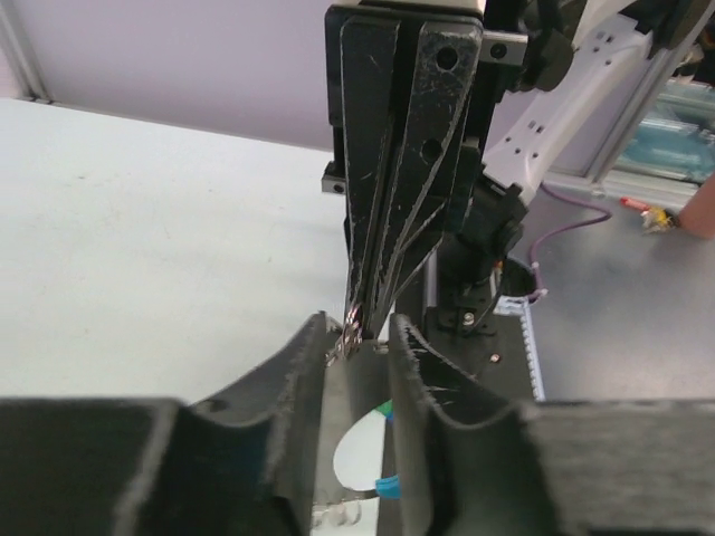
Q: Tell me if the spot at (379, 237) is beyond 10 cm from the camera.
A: yes
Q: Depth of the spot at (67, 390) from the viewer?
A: 40.8 cm
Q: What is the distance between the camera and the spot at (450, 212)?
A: 21.7 cm
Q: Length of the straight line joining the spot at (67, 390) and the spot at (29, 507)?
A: 46.5 cm
